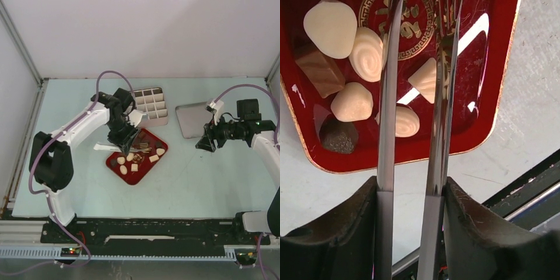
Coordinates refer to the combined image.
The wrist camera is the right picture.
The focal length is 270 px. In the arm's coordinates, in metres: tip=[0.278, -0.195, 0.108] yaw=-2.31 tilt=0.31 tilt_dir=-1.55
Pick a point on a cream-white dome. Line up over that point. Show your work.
Cream-white dome: pixel (352, 102)
Going straight down, the gripper lands at: (411, 180)
Offset right in the image ~ -0.028 m
Offset up in the image ~ 0.008 m
Image right, in the arm's axes = (cos(yaw), sin(yaw)) = (cos(-2.31), sin(-2.31)) = (-0.674, -0.739)
Image up, in the arm's axes = (-sin(yaw), cos(yaw)) = (0.739, -0.674)
Move = offset right * image right + offset up * image up = -0.028 * (-0.674, -0.739) + 0.008 * (0.739, -0.674) = (0.025, 0.015) m
New position = tip + move = (0.278, -0.195) + (0.025, 0.015) = (0.303, -0.180) m
Length of the move = sqrt(0.025**2 + 0.015**2) = 0.029 m
Lined up before the move (within 0.02 m)? 0.029 >= 0.02, so no
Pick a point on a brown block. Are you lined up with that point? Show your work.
Brown block: pixel (319, 69)
Going straight down, the gripper lands at: (411, 180)
Offset right in the image ~ -0.045 m
Offset up in the image ~ 0.036 m
Image right, in the arm's axes = (cos(yaw), sin(yaw)) = (cos(-2.31), sin(-2.31)) = (-0.674, -0.739)
Image up, in the arm's axes = (-sin(yaw), cos(yaw)) = (0.739, -0.674)
Move = offset right * image right + offset up * image up = -0.045 * (-0.674, -0.739) + 0.036 * (0.739, -0.674) = (0.057, 0.009) m
New position = tip + move = (0.278, -0.195) + (0.057, 0.009) = (0.335, -0.186) m
Length of the move = sqrt(0.057**2 + 0.009**2) = 0.058 m
Lined up (within 0.02 m)? 0.058 >= 0.02, so no
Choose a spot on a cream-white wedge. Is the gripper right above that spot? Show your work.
Cream-white wedge: pixel (424, 76)
Going straight down, the gripper lands at: (411, 180)
Offset right in the image ~ 0.029 m
Offset up in the image ~ 0.023 m
Image right, in the arm's axes = (cos(yaw), sin(yaw)) = (cos(-2.31), sin(-2.31)) = (-0.674, -0.739)
Image up, in the arm's axes = (-sin(yaw), cos(yaw)) = (0.739, -0.674)
Move = offset right * image right + offset up * image up = 0.029 * (-0.674, -0.739) + 0.023 * (0.739, -0.674) = (-0.003, -0.037) m
New position = tip + move = (0.278, -0.195) + (-0.003, -0.037) = (0.275, -0.232) m
Length of the move = sqrt((-0.003)**2 + (-0.037)**2) = 0.037 m
Lined up (within 0.02 m)? 0.037 >= 0.02, so no
